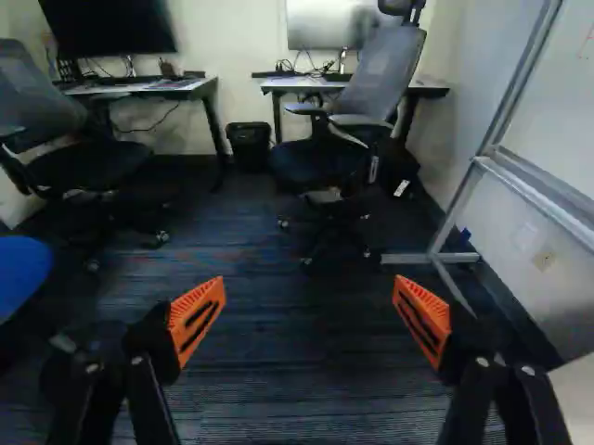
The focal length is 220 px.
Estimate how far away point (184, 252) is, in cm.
133.5
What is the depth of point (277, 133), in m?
2.054
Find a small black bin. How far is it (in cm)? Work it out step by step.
Location: (248, 138)
Edge pixels: (248, 122), (248, 171)
Apparent span = 171 - 122 = 49 px
Real span ≈ 42.7 cm
Depth = focal length * real span / apparent span = 220 * 42.7 / 49 = 191.7 cm
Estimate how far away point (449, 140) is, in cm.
145.1
